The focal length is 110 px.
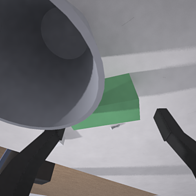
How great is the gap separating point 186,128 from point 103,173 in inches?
12.95

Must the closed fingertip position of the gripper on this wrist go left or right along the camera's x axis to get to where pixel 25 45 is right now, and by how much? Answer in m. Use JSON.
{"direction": "left", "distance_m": 0.078}

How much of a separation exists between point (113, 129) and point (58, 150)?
16.5 cm

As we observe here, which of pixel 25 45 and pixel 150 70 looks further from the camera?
pixel 150 70

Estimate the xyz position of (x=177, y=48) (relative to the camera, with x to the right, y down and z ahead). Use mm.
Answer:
(93, -58, 131)

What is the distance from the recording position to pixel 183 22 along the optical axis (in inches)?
4.50

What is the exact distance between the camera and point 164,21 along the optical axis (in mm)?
114

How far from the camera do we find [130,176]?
437 millimetres

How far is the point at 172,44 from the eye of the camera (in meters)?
0.128

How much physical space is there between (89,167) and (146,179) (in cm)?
26.9

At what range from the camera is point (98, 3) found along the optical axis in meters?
0.107

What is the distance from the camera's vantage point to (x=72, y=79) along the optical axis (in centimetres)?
10.9

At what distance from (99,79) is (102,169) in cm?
42.6

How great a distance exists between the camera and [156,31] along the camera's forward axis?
0.120 m

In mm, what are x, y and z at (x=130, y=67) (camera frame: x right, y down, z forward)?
(43, -39, 148)

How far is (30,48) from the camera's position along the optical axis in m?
0.107

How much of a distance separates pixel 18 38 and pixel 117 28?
92mm

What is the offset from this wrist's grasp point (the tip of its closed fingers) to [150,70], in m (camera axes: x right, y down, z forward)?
(0.055, -0.053, 0.026)

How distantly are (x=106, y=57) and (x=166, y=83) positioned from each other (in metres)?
0.095

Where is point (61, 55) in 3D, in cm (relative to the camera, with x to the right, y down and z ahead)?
(-4.3, -5.1, 13.5)

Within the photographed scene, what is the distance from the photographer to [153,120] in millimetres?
217
